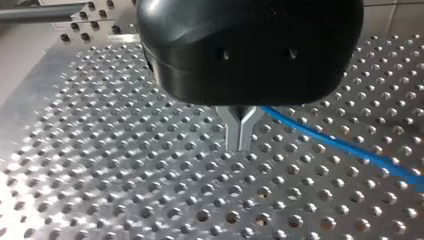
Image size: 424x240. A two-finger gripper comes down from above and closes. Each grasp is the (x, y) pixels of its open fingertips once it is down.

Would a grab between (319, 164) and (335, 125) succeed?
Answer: Yes

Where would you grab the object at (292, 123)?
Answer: [[310, 166], [337, 118]]

